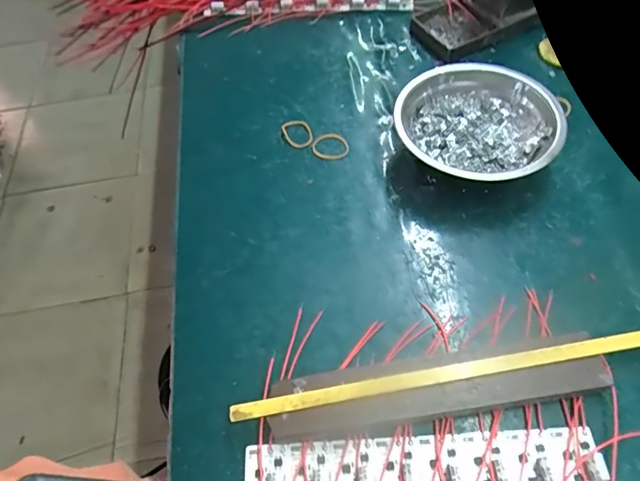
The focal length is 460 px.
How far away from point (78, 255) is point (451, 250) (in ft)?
4.189

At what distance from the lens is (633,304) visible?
308 millimetres

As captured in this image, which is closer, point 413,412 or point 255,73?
point 413,412

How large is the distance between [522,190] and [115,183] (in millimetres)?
1289

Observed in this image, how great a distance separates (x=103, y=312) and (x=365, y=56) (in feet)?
3.248

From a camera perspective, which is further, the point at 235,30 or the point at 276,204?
the point at 235,30

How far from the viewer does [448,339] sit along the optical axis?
0.997ft

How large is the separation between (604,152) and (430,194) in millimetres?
150

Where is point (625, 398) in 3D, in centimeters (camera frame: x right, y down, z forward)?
(18.5, 9.5, 27.6)

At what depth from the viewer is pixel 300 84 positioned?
0.438 m

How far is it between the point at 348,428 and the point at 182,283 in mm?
159

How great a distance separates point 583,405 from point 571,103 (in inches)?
10.50

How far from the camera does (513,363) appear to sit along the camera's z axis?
27.5cm

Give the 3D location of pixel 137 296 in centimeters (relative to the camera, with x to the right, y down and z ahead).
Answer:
(-46.3, 14.2, 115.9)

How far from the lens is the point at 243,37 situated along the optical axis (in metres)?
0.486

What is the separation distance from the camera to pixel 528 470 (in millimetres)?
260

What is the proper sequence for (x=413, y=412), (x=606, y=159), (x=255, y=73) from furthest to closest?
(x=255, y=73) > (x=606, y=159) > (x=413, y=412)

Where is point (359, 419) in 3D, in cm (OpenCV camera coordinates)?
(2.3, 10.5, 26.8)

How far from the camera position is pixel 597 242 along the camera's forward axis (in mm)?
337

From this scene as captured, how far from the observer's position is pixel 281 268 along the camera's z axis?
13.39 inches

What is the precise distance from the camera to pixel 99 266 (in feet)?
4.209

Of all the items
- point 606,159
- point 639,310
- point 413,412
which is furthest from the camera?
point 606,159

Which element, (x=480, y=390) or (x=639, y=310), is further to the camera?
(x=639, y=310)
